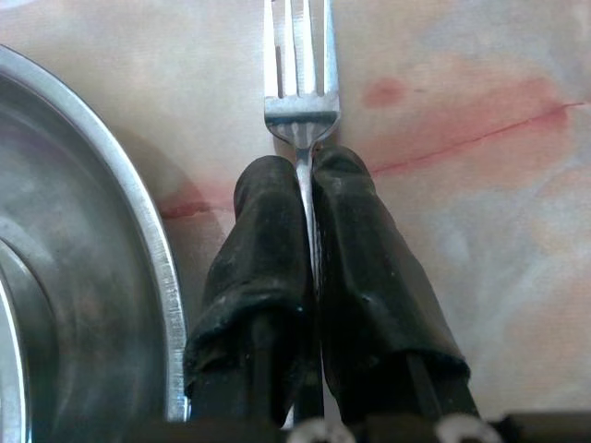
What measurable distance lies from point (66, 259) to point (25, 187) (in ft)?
0.08

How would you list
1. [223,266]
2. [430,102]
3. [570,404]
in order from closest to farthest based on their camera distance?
[223,266]
[570,404]
[430,102]

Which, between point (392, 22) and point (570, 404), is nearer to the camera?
point (570, 404)

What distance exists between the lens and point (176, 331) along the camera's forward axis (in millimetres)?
76

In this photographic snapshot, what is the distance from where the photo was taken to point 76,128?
0.10 m

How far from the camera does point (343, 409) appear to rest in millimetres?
69

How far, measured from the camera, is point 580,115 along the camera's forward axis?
0.12 metres

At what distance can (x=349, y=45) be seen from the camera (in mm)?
129

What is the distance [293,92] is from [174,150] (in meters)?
0.04

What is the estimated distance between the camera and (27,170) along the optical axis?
0.11 meters

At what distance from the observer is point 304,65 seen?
12.5 cm

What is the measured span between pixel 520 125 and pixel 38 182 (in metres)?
0.15

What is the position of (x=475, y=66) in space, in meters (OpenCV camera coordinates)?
(0.062, -0.053, 0.129)

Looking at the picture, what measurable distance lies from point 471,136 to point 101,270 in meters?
0.12

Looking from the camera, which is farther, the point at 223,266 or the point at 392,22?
the point at 392,22

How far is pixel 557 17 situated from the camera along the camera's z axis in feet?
0.43

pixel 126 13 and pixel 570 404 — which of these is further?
pixel 126 13

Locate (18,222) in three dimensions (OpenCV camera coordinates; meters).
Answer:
(-0.082, 0.001, 0.111)

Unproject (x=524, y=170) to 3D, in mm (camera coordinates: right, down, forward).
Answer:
(74, -16, 120)

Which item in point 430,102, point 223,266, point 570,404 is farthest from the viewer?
point 430,102

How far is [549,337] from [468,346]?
23 millimetres

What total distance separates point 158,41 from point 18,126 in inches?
2.31

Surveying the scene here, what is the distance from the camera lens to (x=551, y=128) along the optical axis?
0.12m
